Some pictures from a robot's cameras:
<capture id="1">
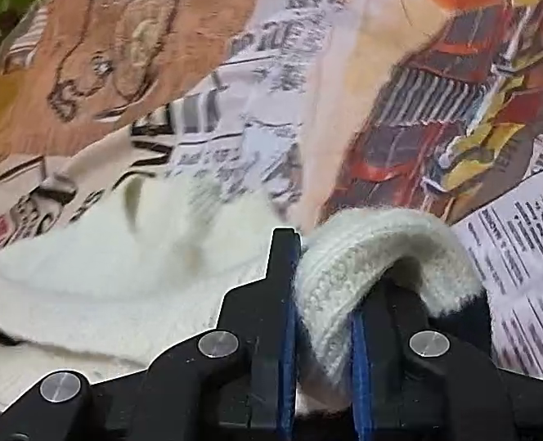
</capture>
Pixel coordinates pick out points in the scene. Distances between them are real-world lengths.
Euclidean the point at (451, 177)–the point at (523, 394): 18.1cm
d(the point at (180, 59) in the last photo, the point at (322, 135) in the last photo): 24.5cm
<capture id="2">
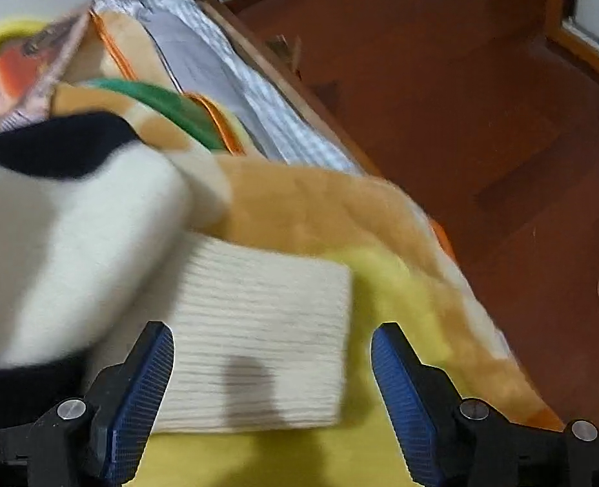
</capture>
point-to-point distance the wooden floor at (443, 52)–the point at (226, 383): 111.0cm
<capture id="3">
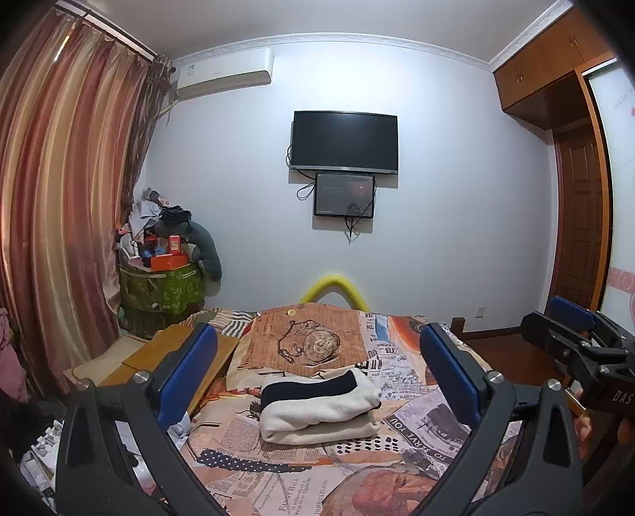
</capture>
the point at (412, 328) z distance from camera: 88.2cm
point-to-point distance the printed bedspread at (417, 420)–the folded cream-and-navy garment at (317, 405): 22.4cm
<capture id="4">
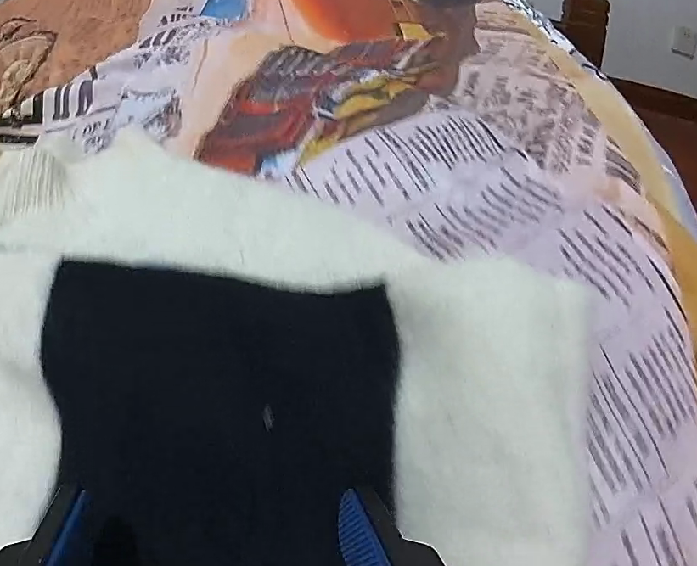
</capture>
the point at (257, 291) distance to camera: 14.9cm
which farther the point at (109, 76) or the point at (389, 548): the point at (109, 76)
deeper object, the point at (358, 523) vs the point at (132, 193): the point at (132, 193)
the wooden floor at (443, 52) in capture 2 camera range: 97.8cm
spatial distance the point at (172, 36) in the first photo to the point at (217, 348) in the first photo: 46.4cm
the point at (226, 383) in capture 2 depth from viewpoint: 14.0cm
